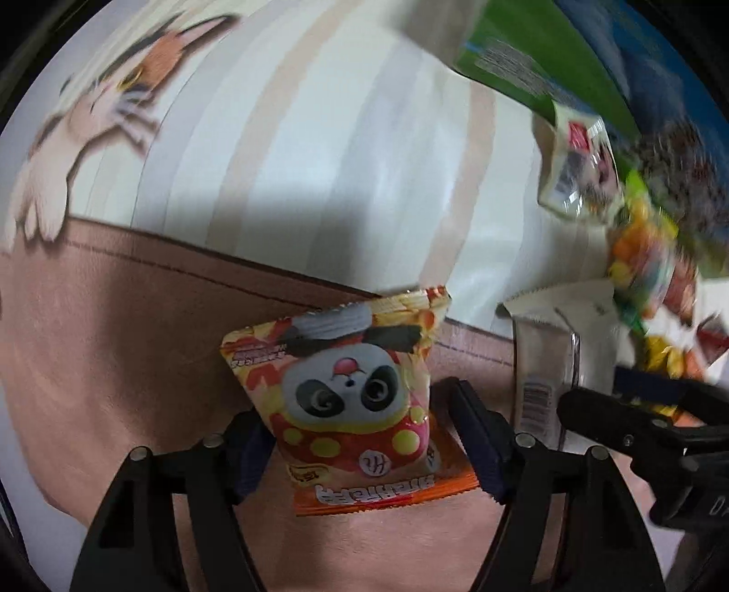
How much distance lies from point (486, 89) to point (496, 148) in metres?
0.033

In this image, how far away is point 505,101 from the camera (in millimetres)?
83

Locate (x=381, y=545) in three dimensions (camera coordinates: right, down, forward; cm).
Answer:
(0.9, 11.1, 9.8)

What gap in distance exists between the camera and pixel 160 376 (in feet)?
0.278

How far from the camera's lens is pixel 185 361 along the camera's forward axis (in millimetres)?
86

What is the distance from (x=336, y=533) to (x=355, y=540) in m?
0.010

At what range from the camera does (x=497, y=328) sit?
100 mm

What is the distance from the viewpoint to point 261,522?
90 millimetres

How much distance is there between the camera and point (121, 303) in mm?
81

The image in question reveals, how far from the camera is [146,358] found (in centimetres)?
8.4

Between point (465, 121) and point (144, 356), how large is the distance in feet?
0.499

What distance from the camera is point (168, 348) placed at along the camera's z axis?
0.085m

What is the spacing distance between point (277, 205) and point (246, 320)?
1.55 inches

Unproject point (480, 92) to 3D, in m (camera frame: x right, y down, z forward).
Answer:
(0.049, -0.090, 0.082)

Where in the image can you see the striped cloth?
[283, 150]
